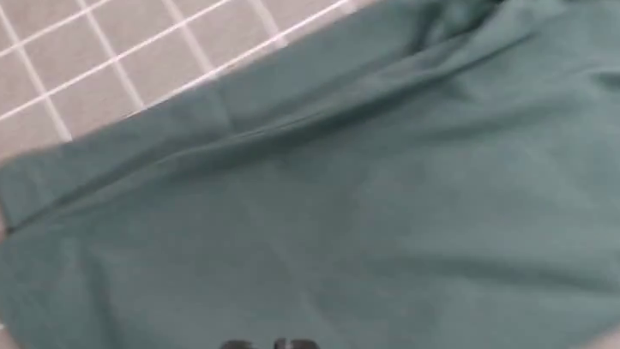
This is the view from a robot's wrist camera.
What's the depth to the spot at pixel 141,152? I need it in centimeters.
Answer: about 44.3 centimeters
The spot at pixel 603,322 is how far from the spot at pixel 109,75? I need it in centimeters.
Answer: about 31.8 centimeters
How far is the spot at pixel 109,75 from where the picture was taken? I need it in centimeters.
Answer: about 46.3 centimeters
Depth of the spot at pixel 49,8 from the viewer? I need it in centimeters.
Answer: about 47.2 centimeters
